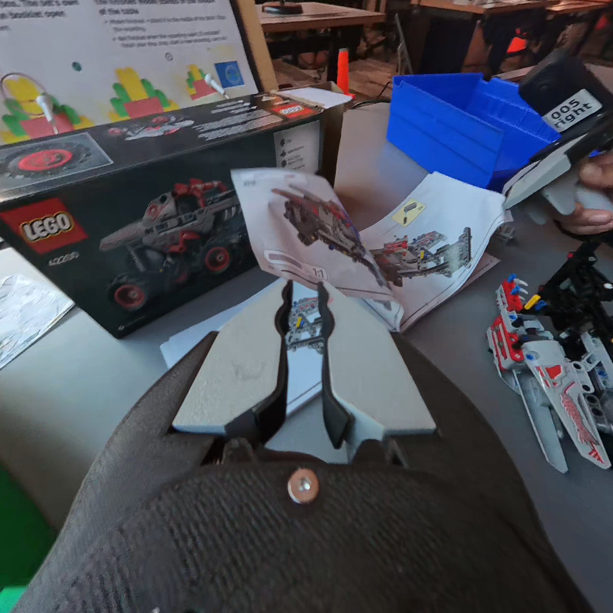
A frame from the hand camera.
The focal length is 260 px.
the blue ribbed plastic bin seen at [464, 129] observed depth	37 centimeters.
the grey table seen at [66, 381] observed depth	23 centimeters.
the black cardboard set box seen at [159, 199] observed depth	19 centimeters.
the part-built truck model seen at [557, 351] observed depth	20 centimeters.
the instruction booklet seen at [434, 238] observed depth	31 centimeters.
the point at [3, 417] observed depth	21 centimeters.
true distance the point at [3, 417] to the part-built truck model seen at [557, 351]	44 centimeters.
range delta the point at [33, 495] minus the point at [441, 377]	10 centimeters.
